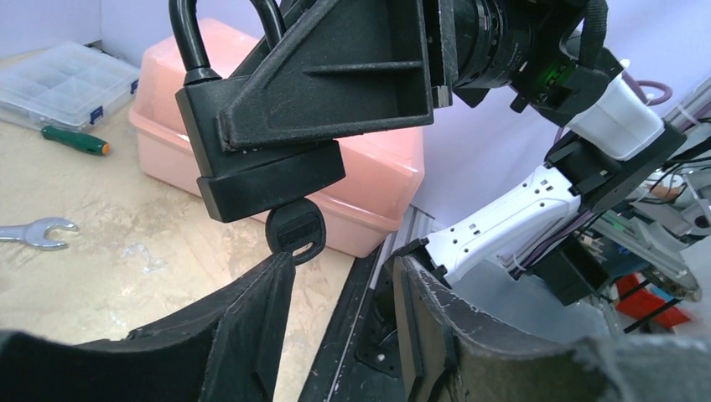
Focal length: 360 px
What's the range from the camera to the spot at pixel column 231, row 344 in mm? Answer: 86
Quick check: how far is the spot at pixel column 484, row 130 from the spot at pixel column 422, row 209 in mm? Answer: 224
which of the spot at pixel column 215, row 276 and the spot at pixel column 484, row 130 does the camera see from farther away Answer: spot at pixel column 484, row 130
How far away from the viewer does the spot at pixel column 422, row 209 sit in mm? Answer: 812
how far away is the spot at pixel column 75, row 23 from the camera in this shot
Use mm. Answer: 716
Out of the spot at pixel column 692, row 307 and the spot at pixel column 391, row 109, which one is the farther away? Answer: spot at pixel column 692, row 307
How far is it from the spot at pixel column 231, row 344 over to the spot at pixel column 692, row 307 in mm? Answer: 3139
